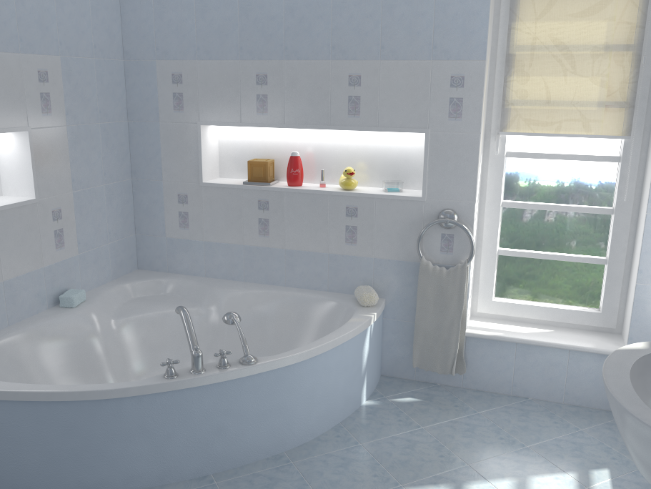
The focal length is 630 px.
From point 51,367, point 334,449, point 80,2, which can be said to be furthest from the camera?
point 80,2

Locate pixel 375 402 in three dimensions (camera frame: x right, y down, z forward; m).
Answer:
(0.25, 0.80, 3.19)

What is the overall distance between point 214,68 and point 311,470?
6.89 ft

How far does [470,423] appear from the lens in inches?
118

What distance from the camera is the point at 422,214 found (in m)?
3.21

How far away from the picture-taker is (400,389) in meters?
3.33

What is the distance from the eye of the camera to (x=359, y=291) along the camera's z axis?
3279mm

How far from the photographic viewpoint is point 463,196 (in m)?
3.13

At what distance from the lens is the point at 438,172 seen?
3.14m

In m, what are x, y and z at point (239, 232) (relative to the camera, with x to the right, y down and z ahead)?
(-0.49, -0.07, 3.58)

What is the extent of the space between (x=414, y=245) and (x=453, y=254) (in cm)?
21

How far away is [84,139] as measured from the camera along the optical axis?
3.32 meters

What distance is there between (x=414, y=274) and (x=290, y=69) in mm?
1231

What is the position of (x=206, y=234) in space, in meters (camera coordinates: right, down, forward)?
(-0.68, -0.06, 3.65)

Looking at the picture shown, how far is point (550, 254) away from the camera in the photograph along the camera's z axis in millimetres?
3246

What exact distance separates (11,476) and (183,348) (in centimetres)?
114

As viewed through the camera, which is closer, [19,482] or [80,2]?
[19,482]

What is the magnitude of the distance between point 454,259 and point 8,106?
7.25 feet

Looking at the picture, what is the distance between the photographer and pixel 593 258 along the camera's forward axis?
3.18m

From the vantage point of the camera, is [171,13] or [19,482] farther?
[171,13]

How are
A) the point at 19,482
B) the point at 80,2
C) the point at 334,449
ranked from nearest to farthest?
the point at 19,482
the point at 334,449
the point at 80,2

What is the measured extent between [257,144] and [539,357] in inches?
75.1

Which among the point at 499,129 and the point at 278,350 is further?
the point at 278,350
